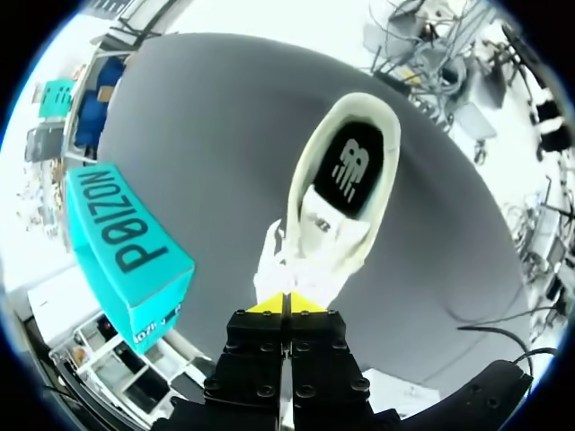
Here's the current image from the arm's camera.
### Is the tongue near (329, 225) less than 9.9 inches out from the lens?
Yep.

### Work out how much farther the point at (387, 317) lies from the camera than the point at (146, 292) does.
1.6 inches.

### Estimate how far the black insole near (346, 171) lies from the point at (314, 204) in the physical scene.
2.6 inches.

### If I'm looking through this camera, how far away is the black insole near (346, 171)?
6.8 inches.

